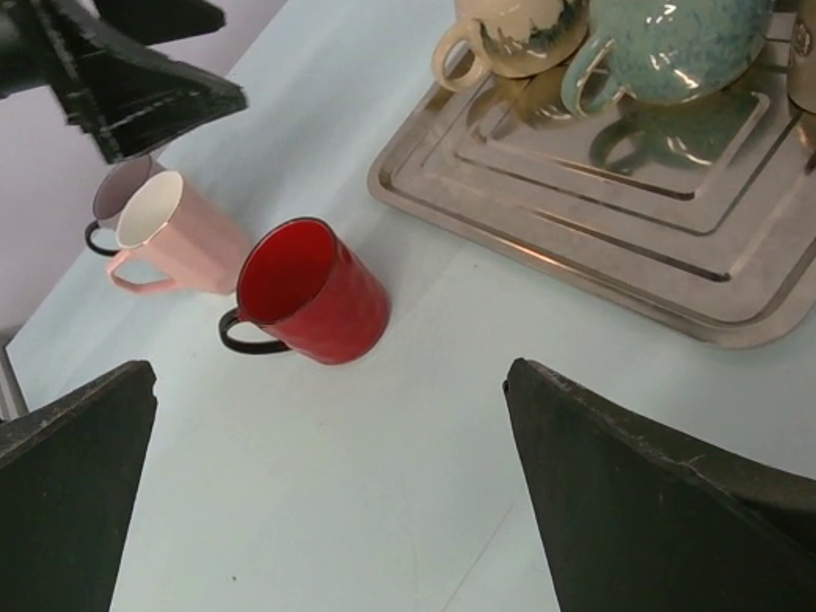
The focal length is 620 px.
The tray near [684, 212] sits toward which compass direction, west or east, if this photo was taken with the camera level and looking south?
[A] west
[B] east
[A] west
Which image half, right or left, should the arm drop a lid in so it shares a side with the part of the tray near [684, 212]?
[A] left
[B] right
[B] right
